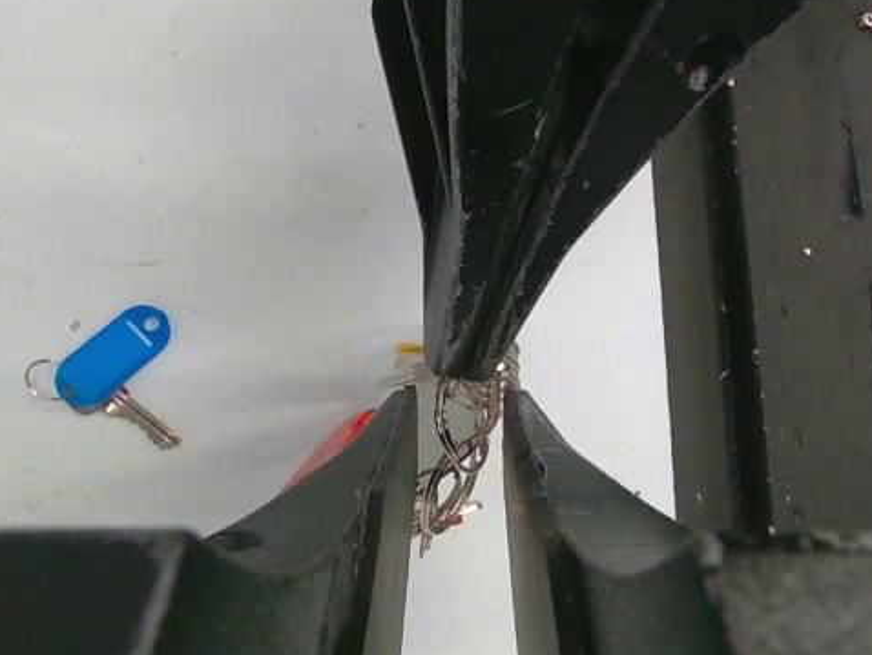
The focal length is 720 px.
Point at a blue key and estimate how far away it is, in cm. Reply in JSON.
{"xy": [137, 336], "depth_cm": 28.2}
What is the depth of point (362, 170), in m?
0.314
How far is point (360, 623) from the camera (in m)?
0.070
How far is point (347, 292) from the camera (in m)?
0.302
